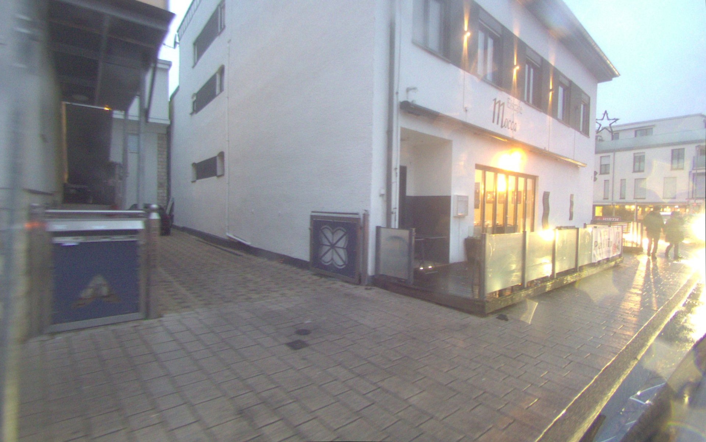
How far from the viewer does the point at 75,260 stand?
13.3ft

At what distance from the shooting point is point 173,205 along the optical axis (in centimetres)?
2245

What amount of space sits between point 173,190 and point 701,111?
54.8 meters

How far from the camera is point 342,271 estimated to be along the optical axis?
7184 mm

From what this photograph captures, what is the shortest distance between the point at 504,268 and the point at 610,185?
53.3 metres

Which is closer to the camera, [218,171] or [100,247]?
[100,247]

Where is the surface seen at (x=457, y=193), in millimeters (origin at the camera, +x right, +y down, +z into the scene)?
(2558, -521, 8505)

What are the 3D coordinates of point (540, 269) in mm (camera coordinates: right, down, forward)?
(3417, 902, 6487)

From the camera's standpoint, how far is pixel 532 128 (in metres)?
11.4

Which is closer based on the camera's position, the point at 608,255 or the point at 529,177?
the point at 608,255

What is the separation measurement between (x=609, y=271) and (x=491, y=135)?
172 inches

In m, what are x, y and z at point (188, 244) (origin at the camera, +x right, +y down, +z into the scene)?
(-6.02, 1.01, 13.73)

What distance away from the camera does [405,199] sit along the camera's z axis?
900 cm

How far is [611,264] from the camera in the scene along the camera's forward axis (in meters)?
9.48

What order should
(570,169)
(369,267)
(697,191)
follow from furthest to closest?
1. (697,191)
2. (570,169)
3. (369,267)

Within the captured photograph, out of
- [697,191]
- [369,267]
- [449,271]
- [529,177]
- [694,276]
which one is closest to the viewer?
[369,267]

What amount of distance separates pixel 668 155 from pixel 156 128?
174 feet

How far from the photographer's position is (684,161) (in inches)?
1634

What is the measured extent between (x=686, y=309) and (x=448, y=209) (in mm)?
49482

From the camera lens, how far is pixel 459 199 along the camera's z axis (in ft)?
28.2

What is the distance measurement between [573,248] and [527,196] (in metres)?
5.06

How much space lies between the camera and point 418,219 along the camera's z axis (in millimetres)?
9155
